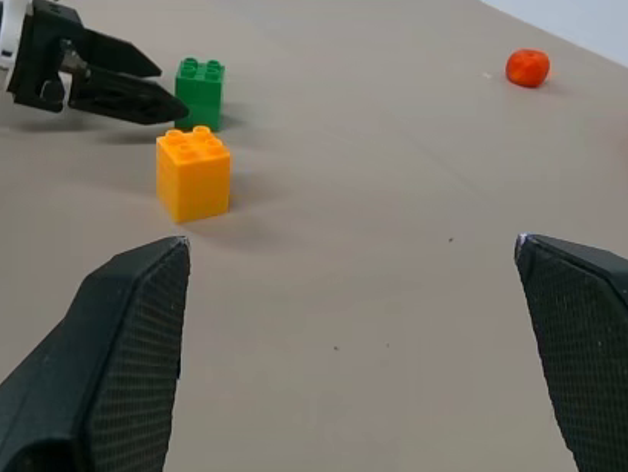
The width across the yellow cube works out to 4.1 cm.
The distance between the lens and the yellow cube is 31.0 cm.
